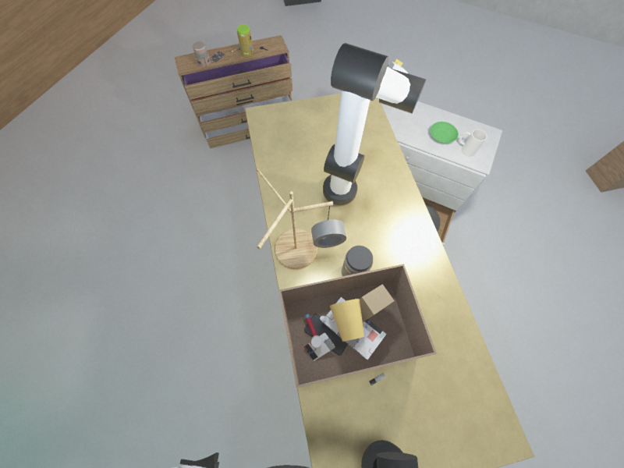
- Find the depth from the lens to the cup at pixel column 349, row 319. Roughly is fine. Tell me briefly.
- I'd say 0.9 metres.
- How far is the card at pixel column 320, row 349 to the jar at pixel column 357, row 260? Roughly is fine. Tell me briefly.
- The distance is about 0.3 metres.
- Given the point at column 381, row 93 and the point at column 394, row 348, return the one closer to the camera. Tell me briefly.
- The point at column 381, row 93 is the nearer one.
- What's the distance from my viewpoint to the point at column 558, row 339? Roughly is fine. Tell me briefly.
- 1.8 metres, roughly.
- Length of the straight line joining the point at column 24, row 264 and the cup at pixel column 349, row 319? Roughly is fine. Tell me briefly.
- Around 2.1 metres, point to point.
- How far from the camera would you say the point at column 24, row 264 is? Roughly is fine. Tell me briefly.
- It's 1.9 metres away.
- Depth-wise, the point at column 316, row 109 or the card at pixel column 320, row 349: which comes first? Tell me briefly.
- It's the card at pixel column 320, row 349.
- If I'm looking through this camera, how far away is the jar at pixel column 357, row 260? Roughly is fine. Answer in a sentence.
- The camera is 1.0 metres from the jar at pixel column 357, row 260.
